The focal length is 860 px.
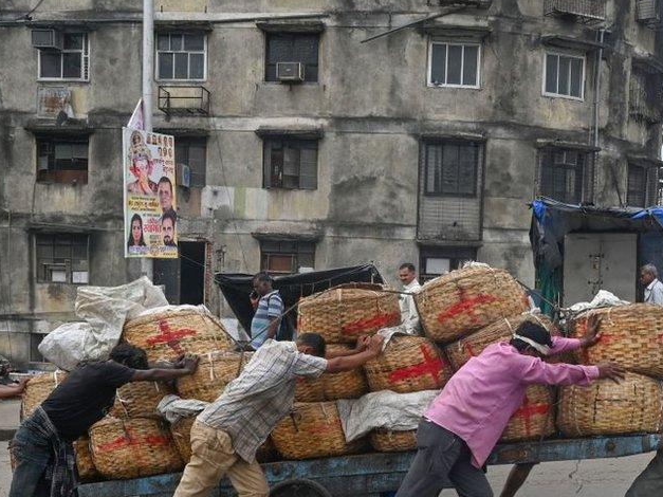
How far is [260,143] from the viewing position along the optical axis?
21.6m

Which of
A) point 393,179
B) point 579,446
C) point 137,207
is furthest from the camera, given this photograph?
point 393,179

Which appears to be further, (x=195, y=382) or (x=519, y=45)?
(x=519, y=45)

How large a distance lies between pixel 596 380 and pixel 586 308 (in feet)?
1.96

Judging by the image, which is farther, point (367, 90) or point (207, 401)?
point (367, 90)

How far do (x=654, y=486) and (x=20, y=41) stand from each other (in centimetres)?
2076

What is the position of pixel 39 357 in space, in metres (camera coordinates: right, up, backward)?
(-7.58, -2.84, -22.12)

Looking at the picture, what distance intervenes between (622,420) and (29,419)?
373 centimetres

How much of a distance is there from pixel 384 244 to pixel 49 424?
53.8ft

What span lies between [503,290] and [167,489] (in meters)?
2.60

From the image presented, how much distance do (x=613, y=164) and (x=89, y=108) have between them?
14060 mm

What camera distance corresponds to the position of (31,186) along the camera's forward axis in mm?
22333

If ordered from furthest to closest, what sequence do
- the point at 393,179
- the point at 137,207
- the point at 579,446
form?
the point at 393,179, the point at 137,207, the point at 579,446

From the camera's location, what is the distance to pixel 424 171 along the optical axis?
845 inches

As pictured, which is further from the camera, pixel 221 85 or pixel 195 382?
pixel 221 85

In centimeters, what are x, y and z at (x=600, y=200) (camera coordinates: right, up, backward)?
(713, 128, -2284)

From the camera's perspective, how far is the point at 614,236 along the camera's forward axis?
13504 millimetres

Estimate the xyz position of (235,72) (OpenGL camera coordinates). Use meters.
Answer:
(-2.42, 4.43, -21.62)

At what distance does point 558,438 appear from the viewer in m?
5.52

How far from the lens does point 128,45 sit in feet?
72.0

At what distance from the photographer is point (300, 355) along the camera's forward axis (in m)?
5.13

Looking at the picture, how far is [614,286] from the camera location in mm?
13574

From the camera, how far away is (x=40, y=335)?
2223 cm
